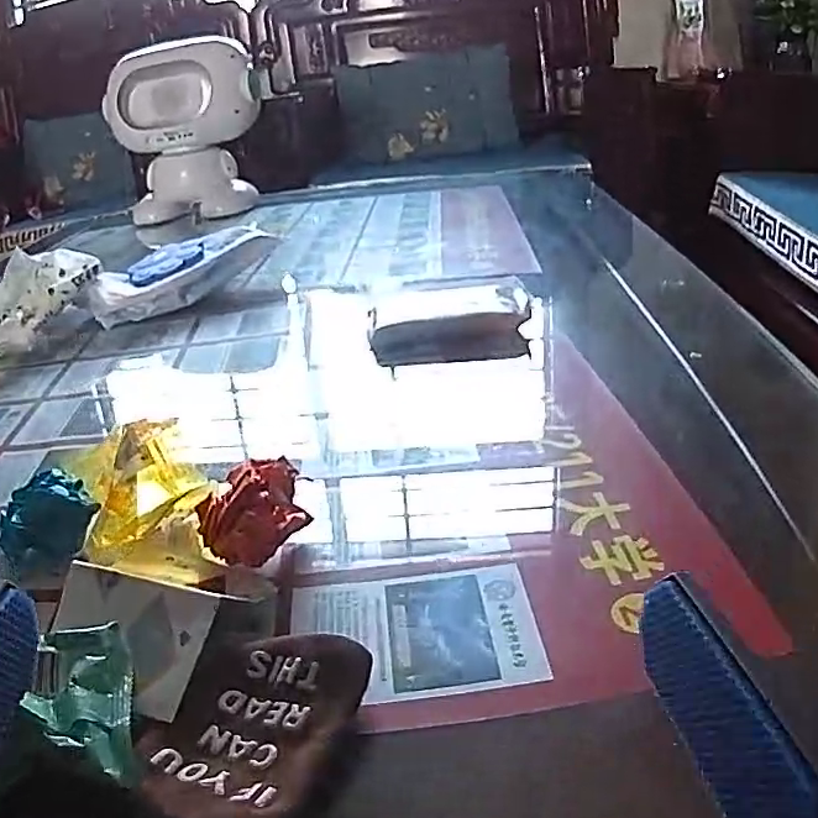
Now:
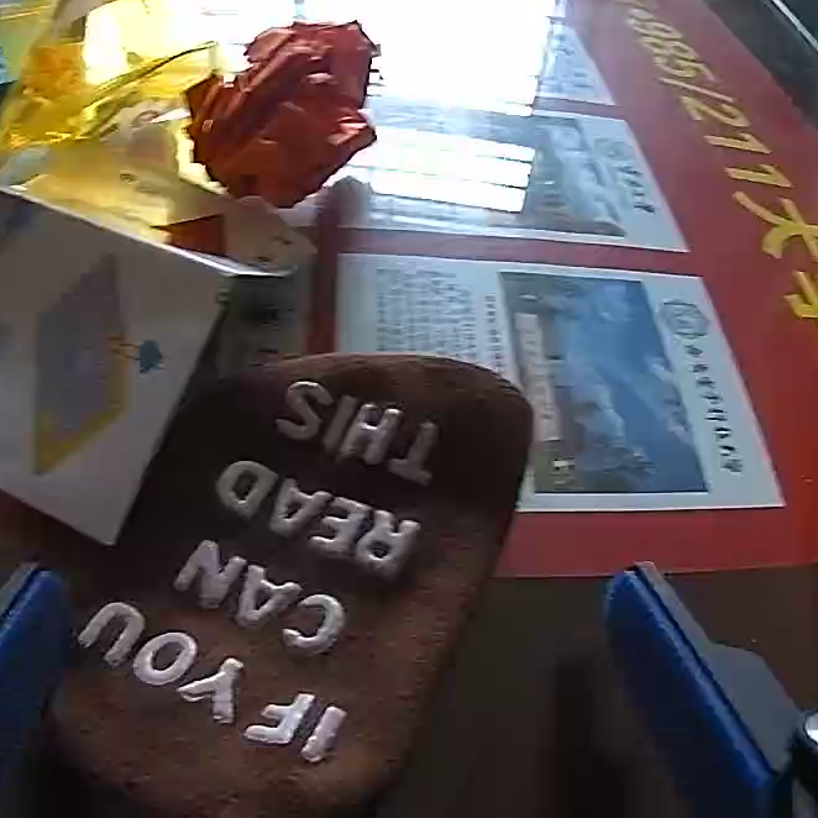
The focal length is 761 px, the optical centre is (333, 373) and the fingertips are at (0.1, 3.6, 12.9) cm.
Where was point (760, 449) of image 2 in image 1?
[541, 651]
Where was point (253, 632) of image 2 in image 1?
[235, 761]
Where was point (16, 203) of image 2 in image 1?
[111, 574]
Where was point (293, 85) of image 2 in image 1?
[251, 500]
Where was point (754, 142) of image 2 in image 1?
[582, 457]
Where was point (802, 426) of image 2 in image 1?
[576, 633]
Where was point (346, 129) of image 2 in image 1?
[286, 518]
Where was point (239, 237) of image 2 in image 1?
[232, 585]
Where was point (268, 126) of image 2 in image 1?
[238, 525]
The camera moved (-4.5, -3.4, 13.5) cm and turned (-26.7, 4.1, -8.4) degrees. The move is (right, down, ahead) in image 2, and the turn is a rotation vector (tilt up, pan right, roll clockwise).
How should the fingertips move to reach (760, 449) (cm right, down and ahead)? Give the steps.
Same point in image 1: (541, 651)
Lens distortion: too large to triangulate
Estimated depth ~ 14.9 cm
Right of the camera ~ 9.5 cm
Down from the camera ~ 1.7 cm
Offset = (right, down, depth) - fingertips = (9.5, 1.7, 14.9) - (0.1, 3.6, 12.9) = (9.4, -1.9, 2.0) cm
Would closing now pinch that exact spot? no
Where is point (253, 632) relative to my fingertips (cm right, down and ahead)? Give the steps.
Same point in image 1: (235, 761)
Lens distortion: too large to triangulate
Estimated depth ~ 11.0 cm
Right of the camera ~ -1.2 cm
Down from the camera ~ 3.9 cm
Offset = (right, down, depth) - fingertips = (-1.2, 3.9, 11.0) - (0.1, 3.6, 12.9) = (-1.3, 0.3, -1.9) cm
Would closing now pinch that exact spot? yes
